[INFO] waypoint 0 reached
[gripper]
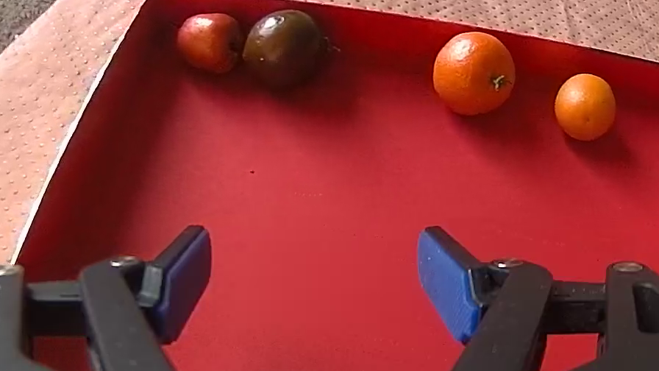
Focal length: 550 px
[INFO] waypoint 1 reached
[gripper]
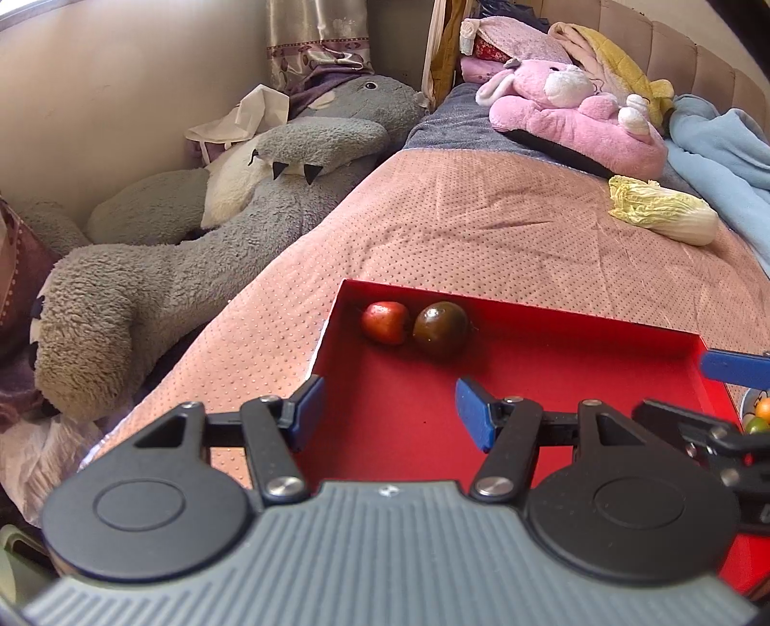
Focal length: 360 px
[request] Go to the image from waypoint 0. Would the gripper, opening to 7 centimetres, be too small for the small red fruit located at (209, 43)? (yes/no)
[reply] no
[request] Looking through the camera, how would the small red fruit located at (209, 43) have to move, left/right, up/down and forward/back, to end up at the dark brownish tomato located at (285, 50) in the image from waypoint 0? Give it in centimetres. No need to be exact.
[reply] right 4; down 0; back 0
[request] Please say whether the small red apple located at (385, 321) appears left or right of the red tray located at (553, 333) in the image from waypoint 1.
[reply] left
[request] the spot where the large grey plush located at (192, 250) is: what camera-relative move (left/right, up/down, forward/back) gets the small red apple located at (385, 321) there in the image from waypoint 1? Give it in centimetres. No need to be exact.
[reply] left 40; up 11; forward 41
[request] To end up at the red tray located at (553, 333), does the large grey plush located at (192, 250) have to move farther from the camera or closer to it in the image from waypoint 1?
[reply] closer
